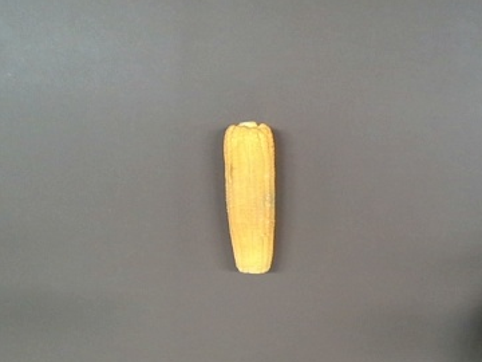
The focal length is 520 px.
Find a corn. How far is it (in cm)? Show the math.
Location: (248, 142)
Edges: (248, 122), (252, 272)
Span in pixels = √((252 - 248)² + (272 - 122)²) = 150 px
Actual span ≈ 15.5 cm
Depth = focal length · actual span / span in pixels = 520 · 15.5 / 150 = 53.7 cm
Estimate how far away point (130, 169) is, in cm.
55.6
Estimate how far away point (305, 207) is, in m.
0.56
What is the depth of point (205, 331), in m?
0.59
